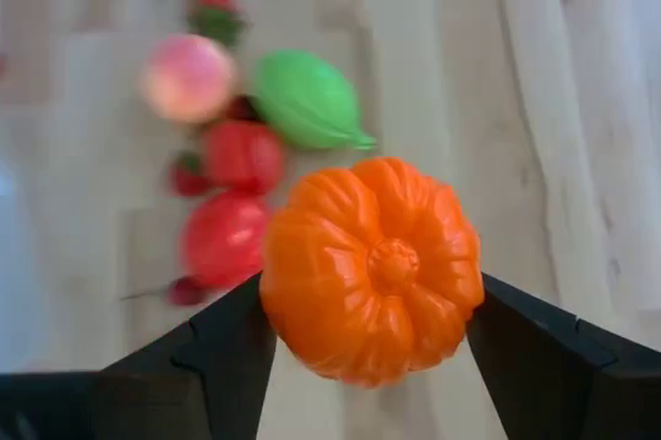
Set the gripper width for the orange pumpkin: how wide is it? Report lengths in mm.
Approx. 50 millimeters.
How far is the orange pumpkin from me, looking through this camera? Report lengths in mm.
Approx. 86 millimeters.
